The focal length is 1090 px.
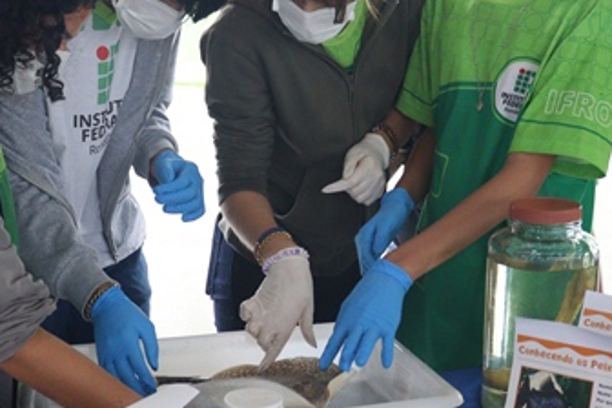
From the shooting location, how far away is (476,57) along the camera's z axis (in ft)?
5.96

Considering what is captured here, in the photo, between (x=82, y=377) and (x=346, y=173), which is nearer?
(x=82, y=377)

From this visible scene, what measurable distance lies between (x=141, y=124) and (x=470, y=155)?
1.92 feet

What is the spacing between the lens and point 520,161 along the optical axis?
1.72m

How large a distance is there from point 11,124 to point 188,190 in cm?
39

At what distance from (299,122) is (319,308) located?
15.2 inches

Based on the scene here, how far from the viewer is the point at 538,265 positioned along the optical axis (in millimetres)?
1458

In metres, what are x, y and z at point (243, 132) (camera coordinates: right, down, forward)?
(-0.11, -0.13, 1.95)

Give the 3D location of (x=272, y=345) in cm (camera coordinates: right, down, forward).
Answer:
(-5, 20, 155)

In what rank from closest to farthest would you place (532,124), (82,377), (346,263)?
(82,377), (532,124), (346,263)

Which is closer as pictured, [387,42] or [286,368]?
[286,368]

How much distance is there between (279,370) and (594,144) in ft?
1.98

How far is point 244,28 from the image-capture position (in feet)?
6.29

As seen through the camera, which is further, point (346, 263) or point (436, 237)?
point (346, 263)

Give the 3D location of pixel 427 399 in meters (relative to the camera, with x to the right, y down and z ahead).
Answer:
(0.15, 0.24, 1.35)

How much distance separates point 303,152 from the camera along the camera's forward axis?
1.98 metres

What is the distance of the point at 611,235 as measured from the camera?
21.0 feet

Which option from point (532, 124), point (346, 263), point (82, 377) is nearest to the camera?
point (82, 377)

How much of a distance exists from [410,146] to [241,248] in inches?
15.1

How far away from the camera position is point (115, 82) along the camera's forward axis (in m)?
1.85

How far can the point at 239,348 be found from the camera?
1.64 meters

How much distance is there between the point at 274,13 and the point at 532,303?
2.36 feet

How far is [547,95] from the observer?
1696 millimetres
